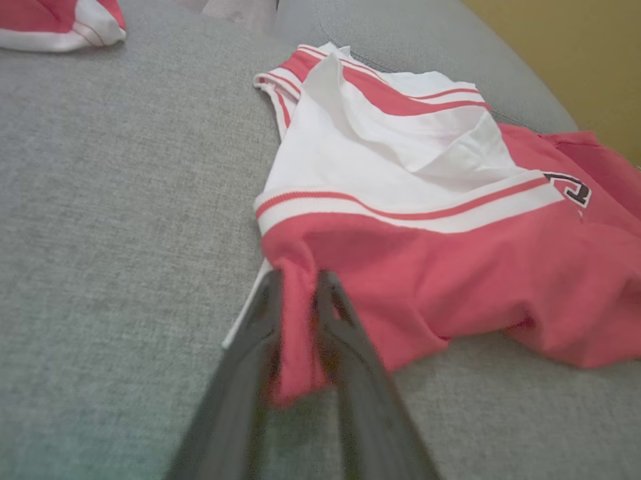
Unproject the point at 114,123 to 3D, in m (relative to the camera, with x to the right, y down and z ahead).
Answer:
(-0.082, -0.046, 0.124)

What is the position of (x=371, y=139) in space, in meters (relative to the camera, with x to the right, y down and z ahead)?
(0.024, -0.048, 0.161)

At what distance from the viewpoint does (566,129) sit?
57.2 centimetres

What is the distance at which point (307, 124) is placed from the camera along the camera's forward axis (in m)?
0.160

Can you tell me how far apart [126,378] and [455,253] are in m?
0.112

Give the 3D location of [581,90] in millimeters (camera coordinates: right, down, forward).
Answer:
(543, -313, 704)

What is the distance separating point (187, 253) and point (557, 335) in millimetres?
137

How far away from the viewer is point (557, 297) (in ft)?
0.413

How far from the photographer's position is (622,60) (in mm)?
640

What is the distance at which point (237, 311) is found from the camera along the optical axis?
9.7cm

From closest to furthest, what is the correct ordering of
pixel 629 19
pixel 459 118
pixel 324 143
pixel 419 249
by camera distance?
pixel 419 249
pixel 324 143
pixel 459 118
pixel 629 19

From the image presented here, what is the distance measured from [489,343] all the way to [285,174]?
0.104 meters

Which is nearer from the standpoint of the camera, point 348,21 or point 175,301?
point 175,301

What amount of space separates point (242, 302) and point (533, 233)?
0.374ft

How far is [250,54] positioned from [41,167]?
154mm

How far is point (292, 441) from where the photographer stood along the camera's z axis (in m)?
0.082

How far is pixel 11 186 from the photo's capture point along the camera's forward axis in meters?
0.093

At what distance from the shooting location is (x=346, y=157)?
0.152m

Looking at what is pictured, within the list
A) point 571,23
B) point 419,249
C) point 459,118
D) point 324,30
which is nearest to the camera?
point 419,249

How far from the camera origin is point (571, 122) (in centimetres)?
61.4

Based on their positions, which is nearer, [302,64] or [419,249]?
[419,249]

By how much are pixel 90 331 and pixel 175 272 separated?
2.7 centimetres

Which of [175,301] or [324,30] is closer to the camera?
[175,301]
